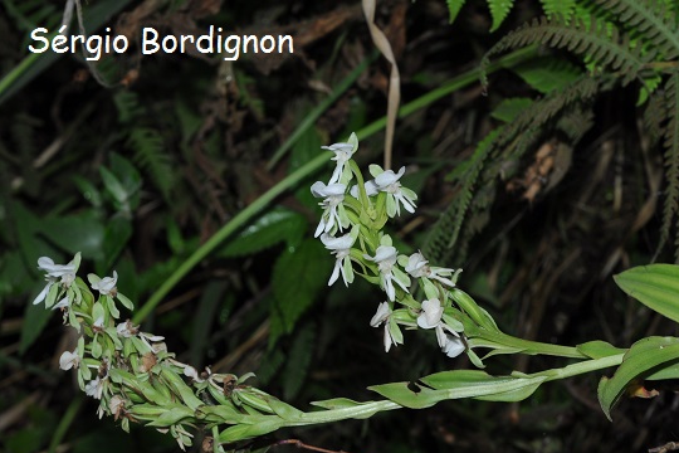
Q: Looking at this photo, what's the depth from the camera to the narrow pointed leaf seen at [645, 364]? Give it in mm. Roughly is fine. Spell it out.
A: Four hundred five millimetres
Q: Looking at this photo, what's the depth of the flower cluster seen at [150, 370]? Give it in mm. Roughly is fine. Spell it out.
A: Four hundred sixteen millimetres
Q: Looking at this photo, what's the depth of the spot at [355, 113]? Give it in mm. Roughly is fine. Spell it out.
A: Six hundred sixty-two millimetres
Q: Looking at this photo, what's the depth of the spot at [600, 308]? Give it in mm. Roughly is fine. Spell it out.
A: Six hundred eighty-four millimetres
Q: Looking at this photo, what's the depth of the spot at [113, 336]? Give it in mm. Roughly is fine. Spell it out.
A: Four hundred sixteen millimetres
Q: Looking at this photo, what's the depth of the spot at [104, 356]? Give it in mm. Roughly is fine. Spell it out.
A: Four hundred seventeen millimetres
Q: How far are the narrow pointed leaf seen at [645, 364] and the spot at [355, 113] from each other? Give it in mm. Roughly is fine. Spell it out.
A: Two hundred ninety-five millimetres
